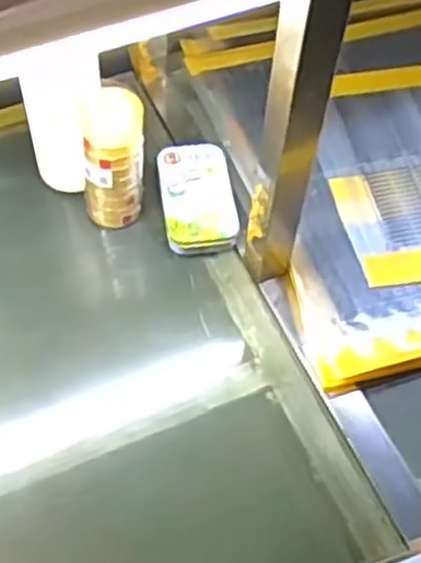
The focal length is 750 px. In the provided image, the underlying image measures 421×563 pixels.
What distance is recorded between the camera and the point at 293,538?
53.9 centimetres

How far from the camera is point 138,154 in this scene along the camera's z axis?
0.627 metres

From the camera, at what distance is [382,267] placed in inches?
26.03

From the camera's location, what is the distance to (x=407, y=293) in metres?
0.646

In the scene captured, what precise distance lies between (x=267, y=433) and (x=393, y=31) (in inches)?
19.98

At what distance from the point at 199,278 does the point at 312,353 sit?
11.8 cm

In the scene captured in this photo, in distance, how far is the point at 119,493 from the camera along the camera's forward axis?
53.9 centimetres

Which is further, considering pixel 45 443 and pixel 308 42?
pixel 45 443

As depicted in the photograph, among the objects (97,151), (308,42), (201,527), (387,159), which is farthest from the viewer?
(387,159)

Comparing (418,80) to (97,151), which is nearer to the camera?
(97,151)

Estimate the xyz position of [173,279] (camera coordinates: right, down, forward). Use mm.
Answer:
(-33, -1, 665)

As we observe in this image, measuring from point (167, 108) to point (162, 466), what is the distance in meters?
0.405

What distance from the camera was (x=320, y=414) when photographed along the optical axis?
59.0 centimetres

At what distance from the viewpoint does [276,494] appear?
1.815 ft

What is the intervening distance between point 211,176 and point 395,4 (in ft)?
0.722

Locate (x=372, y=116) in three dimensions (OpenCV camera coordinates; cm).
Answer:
(15.9, -16.1, 76.7)

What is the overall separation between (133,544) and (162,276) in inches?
9.47

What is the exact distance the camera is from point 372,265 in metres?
0.662

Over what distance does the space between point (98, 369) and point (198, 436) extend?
0.364ft

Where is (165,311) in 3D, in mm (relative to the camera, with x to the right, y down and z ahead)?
(-39, 26, 652)

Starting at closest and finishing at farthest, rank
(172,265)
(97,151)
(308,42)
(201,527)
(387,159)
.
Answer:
(308,42) < (201,527) < (97,151) < (172,265) < (387,159)

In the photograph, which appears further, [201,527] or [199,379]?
[199,379]

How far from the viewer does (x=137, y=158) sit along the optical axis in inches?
24.78
